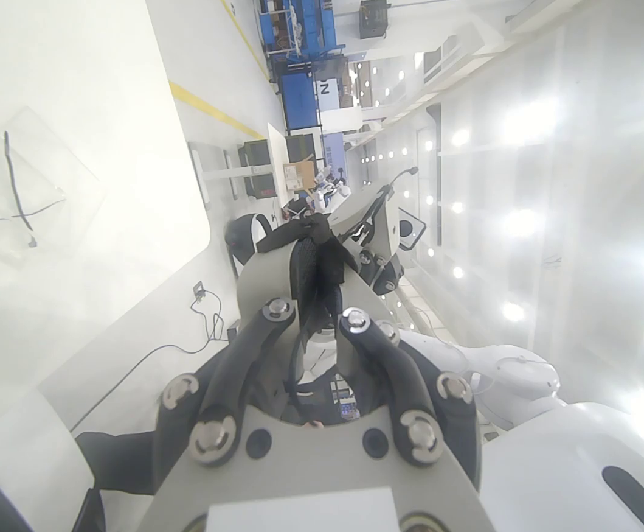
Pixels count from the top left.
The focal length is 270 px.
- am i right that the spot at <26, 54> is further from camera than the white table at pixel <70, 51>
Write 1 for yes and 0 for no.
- 0
